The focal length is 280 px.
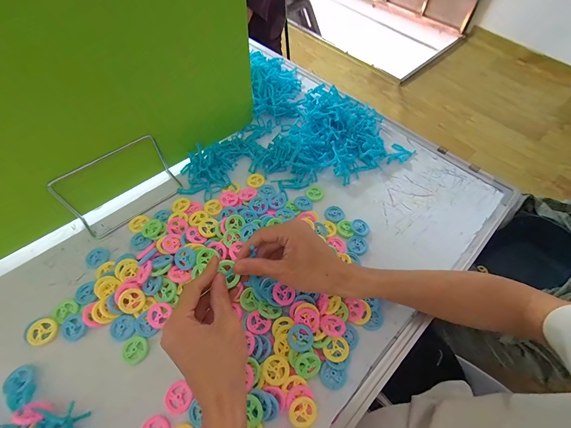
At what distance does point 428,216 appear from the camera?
17.72 inches

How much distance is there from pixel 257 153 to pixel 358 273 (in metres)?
0.289

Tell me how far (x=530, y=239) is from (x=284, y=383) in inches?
31.93

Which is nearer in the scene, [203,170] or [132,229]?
[132,229]

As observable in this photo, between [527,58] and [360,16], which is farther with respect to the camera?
[360,16]

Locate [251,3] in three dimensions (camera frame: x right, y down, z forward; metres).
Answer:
(-0.095, -0.594, 0.795)

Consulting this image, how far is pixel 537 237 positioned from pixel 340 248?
684 mm

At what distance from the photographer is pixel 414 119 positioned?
4.471 ft

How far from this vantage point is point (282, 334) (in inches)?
13.23

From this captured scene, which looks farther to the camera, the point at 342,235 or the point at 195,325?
the point at 342,235

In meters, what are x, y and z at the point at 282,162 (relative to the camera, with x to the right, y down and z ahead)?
(-0.005, -0.087, 0.471)

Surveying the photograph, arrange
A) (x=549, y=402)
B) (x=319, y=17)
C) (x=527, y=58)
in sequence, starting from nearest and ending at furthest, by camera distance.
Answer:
(x=549, y=402) < (x=527, y=58) < (x=319, y=17)

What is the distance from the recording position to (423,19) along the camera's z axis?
166.3 centimetres

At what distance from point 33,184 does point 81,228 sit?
232 millimetres

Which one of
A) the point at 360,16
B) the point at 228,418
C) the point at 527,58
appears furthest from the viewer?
the point at 360,16

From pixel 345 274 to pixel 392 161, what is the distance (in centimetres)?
28.6

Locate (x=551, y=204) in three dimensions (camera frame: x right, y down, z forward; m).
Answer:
(0.720, -0.027, 0.763)

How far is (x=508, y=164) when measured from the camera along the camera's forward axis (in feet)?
3.921

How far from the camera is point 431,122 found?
1341mm

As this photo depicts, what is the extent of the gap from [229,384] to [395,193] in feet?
1.238

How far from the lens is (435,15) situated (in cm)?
161.5

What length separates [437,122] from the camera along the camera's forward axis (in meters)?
1.335

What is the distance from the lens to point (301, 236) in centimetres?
30.0
